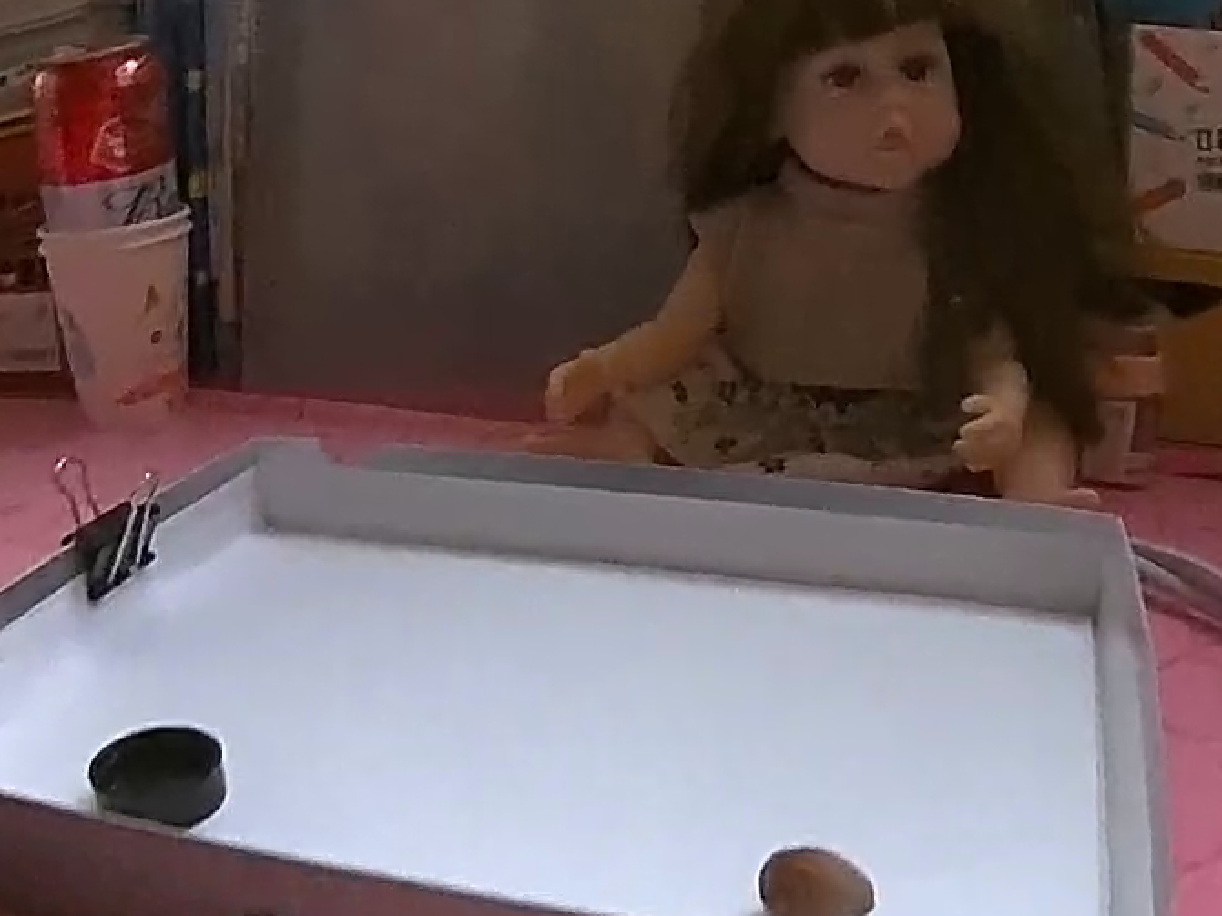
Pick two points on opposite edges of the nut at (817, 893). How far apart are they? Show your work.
Actual span ≈ 2.4 cm
Opposite edges: (759, 888), (875, 898)
Span in the image = √((875 - 759)² + (898 - 888)²) = 116 px
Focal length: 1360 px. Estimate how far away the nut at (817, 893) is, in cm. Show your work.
Distance from the camera = focal length × actual span / span in the image = 1360 × 2.4 / 116 = 28.1 cm
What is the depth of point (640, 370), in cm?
52.5
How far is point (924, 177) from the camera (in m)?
0.490
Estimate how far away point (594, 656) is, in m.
0.393
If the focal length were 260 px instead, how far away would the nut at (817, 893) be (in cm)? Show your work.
Distance from the camera = focal length × actual span / span in the image = 260 × 2.4 / 116 = 5.4 cm
